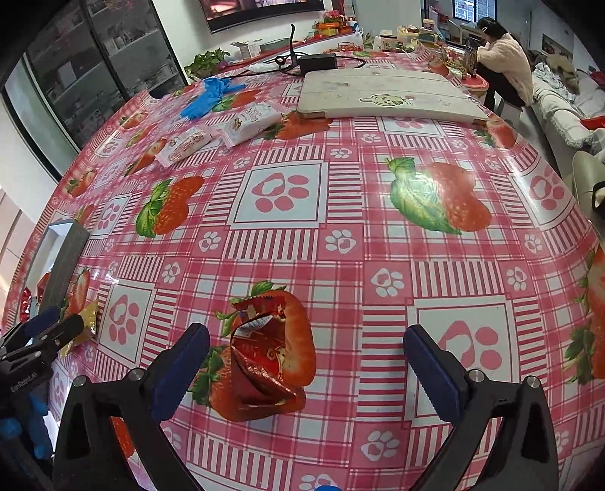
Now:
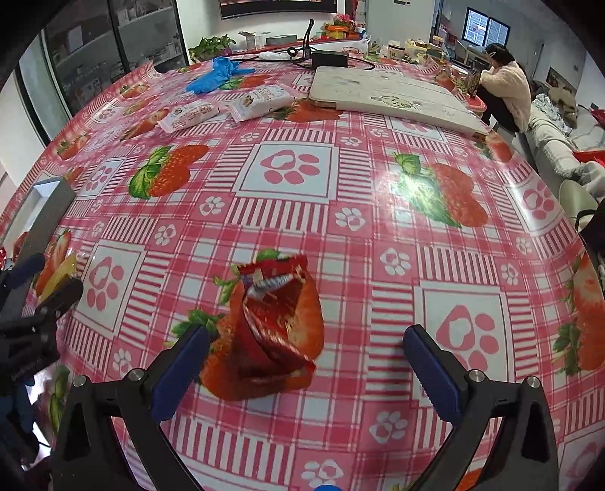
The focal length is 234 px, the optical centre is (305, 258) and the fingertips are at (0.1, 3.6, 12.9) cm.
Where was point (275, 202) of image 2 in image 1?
[267, 231]
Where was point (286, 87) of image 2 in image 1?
[273, 102]
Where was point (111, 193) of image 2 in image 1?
[121, 232]
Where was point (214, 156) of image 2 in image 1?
[209, 188]
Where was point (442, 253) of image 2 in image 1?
[439, 266]
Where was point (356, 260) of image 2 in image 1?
[346, 285]
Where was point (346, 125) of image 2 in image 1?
[336, 136]
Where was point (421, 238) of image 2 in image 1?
[416, 253]
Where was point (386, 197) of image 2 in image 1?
[377, 212]
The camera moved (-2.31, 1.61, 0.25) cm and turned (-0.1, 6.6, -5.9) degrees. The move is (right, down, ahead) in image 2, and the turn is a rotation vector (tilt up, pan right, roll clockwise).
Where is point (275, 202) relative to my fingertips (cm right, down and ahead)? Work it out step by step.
Match in image 1: (267, 231)
Lens distortion: small
Corrected for the turn = (267, 231) rotated by (0.1, -6.6, 5.9) degrees = (242, 225)
Shift in x = 242 − 275 = -33 px
Pixels from centre = 242 − 305 = -63 px
Depth = (focal length × move right − pixels from centre × move ahead) ÷ shift = (234 × (-2.31) − (-63) × 0.25) ÷ (-33) = (-540.54 − (-15.75)) ÷ (-33) = -524.79 ÷ (-33) = 15.9 cm
Right of the camera = (x − centre x) × depth ÷ focal length = (275 − 305) × 15.9 ÷ 234 = -2.0 cm
Down from the camera = (y − centre y) × depth ÷ focal length = (202 − 258) × 15.9 ÷ 234 = -3.8 cm
From the fingertips = (right, down, depth) − fingertips = (-2.0, -3.8, 15.9) − (0.1, 3.6, 12.9) = (-2.1, -7.4, 3.0) cm
Between the fingers? no
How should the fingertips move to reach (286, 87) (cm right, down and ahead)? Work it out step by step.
Match in image 1: (273, 102)
Lens distortion: large, but it has little effect on this depth
Corrected for the turn = (273, 102) rotated by (0.1, -6.6, 5.9) degrees = (262, 95)
Shift in x = 262 − 286 = -24 px
Pixels from centre = 262 − 305 = -43 px
Depth = (focal length × move right − pixels from centre × move ahead) ÷ shift = (234 × (-2.31) − (-43) × 0.25) ÷ (-24) = (-540.54 − (-10.75)) ÷ (-24) = -529.79 ÷ (-24) = 22.1 cm
Right of the camera ≈ -2.2 cm
Down from the camera ≈ -20.3 cm
From the fingertips = (right, down, depth) − fingertips = (-2.2, -20.3, 22.1) − (0.1, 3.6, 12.9) = (-2.3, -23.9, 9.2) cm
Between the fingers? no
